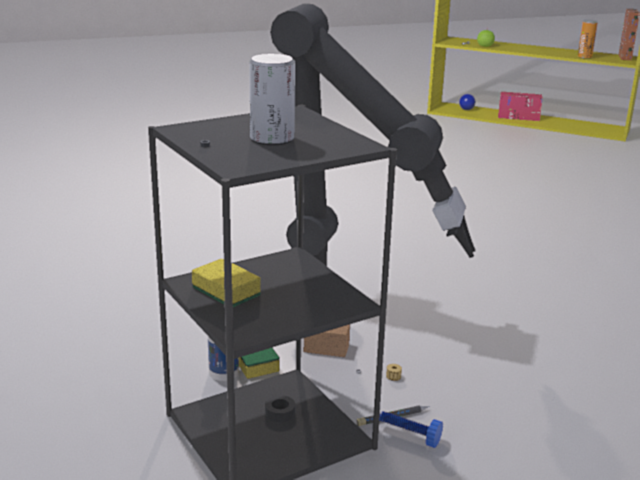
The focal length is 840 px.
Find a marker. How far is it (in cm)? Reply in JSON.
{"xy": [395, 412], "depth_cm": 154.0}
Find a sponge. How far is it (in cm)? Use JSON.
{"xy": [213, 282], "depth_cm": 134.9}
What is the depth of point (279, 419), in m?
1.50
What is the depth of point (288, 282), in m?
1.42
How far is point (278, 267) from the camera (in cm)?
147.2
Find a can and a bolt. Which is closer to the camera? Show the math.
Can: pixel (272, 99), depth ≈ 120.9 cm
Bolt: pixel (416, 427), depth ≈ 147.5 cm
Compare the depths: 120.9 < 147.5
Closer to the camera: can
